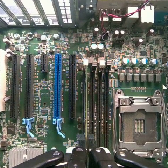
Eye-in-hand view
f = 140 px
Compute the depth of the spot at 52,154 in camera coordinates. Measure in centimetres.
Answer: I'd estimate 8.6 centimetres.
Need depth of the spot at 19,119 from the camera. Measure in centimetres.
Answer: Depth: 19.5 centimetres.
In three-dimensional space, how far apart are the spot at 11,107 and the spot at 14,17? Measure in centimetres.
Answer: Just about 12.2 centimetres.
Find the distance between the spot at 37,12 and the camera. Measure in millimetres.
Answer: Approximately 169 millimetres.
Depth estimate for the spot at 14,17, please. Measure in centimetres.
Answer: 17.8 centimetres, roughly.
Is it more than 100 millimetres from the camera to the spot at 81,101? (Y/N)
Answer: Y
